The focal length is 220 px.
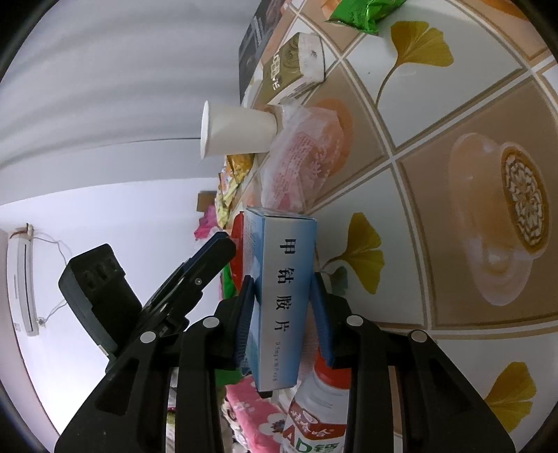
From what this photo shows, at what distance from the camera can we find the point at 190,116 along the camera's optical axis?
98.9 cm

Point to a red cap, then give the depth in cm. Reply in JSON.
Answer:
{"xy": [333, 374], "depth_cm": 9.6}

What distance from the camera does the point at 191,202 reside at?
4.531ft

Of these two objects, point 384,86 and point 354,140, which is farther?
point 354,140

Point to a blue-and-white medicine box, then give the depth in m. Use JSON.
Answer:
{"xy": [279, 296], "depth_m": 0.110}

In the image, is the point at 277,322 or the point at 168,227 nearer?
the point at 277,322

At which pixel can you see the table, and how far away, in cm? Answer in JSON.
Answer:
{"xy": [436, 195], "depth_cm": 8.3}

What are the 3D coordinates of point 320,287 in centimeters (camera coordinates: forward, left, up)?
(10.3, -1.7, -2.9)

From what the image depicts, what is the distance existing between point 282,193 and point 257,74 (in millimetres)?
190

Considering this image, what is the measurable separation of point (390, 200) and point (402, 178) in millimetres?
15

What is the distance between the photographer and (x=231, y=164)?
37.0cm

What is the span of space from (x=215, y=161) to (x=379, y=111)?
1.243 m

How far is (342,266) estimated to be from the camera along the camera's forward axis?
0.493ft

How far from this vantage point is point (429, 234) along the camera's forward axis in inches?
3.48

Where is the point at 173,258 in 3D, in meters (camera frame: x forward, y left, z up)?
(1.516, 0.882, -0.225)

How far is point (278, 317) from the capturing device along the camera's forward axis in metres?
0.111

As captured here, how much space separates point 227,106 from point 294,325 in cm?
22.3

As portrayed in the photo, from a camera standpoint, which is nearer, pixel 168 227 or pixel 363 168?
pixel 363 168

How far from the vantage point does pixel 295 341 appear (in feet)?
0.374

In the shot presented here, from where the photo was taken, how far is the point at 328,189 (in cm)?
15.9
